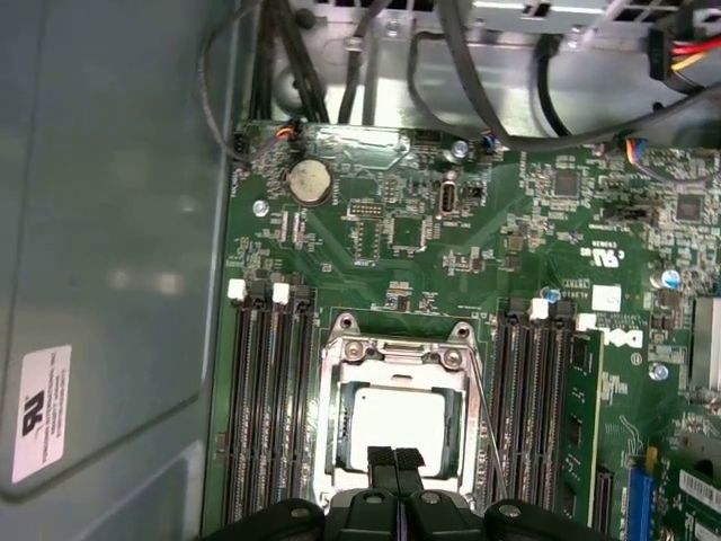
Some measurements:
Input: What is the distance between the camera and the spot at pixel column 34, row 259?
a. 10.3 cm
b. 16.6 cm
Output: a. 10.3 cm
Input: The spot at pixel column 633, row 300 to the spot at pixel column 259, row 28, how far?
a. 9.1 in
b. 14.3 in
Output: a. 9.1 in
